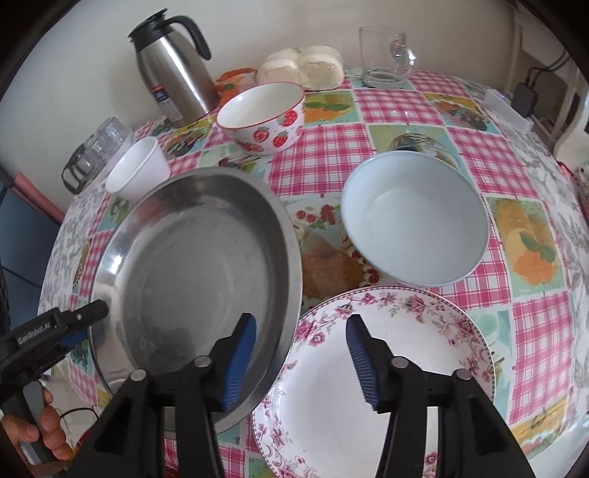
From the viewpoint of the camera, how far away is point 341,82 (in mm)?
298

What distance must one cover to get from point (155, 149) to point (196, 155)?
7.2 centimetres

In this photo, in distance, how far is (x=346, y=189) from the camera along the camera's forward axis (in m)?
0.15

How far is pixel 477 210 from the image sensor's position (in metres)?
0.13

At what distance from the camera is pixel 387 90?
0.29m

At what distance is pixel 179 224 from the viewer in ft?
0.67

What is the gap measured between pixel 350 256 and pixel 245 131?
17.0 centimetres

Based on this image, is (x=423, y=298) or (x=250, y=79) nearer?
(x=423, y=298)

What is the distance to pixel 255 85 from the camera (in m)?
0.33

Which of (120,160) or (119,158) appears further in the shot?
(119,158)

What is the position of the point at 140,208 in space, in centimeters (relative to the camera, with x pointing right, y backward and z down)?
(-17.2, -19.6, -5.5)

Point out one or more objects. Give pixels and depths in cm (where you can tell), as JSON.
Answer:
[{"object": "floral plate", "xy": [325, 392], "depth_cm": 14.7}, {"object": "strawberry bowl", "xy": [263, 116]}, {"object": "pale blue bowl", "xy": [414, 221], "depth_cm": 16.8}, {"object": "steel thermos", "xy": [173, 70]}]

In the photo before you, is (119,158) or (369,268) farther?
(119,158)

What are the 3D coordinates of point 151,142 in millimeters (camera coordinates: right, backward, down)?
(-237, -269, -188)

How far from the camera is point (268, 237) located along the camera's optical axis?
16.2 centimetres

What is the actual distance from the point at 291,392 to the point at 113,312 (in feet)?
0.63

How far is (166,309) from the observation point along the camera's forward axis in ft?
0.57

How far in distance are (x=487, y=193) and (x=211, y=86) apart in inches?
20.28
